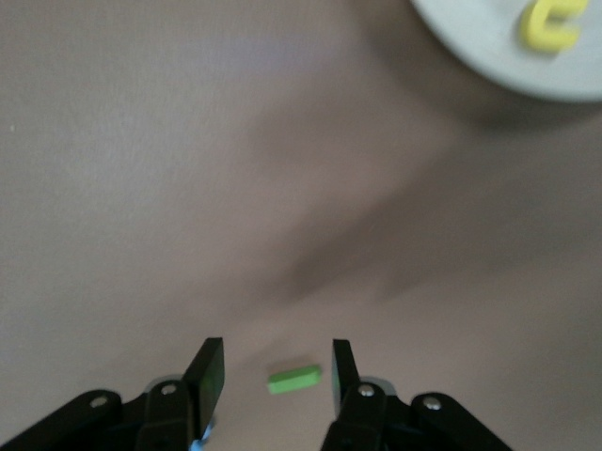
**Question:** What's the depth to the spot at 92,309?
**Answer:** 8.4 inches

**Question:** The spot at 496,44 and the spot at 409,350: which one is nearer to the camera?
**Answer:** The spot at 496,44

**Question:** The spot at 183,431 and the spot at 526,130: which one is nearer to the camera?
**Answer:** The spot at 183,431

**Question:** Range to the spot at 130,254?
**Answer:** 8.0 inches

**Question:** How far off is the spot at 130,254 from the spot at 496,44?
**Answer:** 8.4 inches

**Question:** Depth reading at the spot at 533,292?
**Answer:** 8.5 inches

